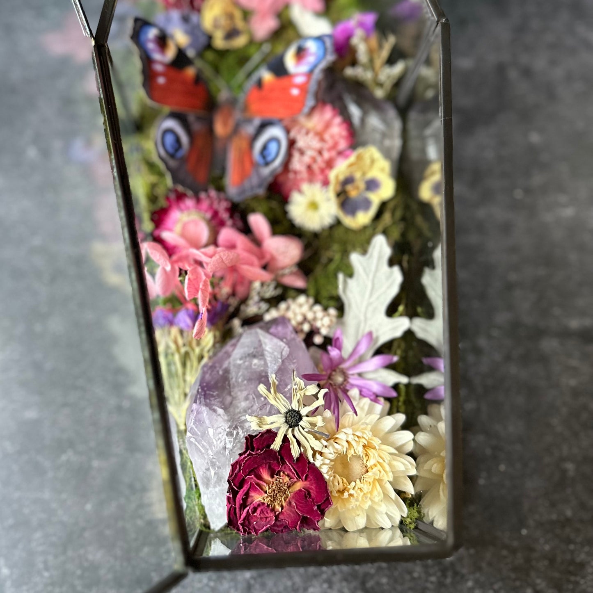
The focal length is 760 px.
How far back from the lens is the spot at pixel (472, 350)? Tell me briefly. Approximately 34.5cm.
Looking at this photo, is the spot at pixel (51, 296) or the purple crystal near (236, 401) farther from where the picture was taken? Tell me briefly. The spot at pixel (51, 296) is farther.
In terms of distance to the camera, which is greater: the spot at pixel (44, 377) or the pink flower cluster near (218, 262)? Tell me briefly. The spot at pixel (44, 377) lies farther out.
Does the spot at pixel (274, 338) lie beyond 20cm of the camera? yes
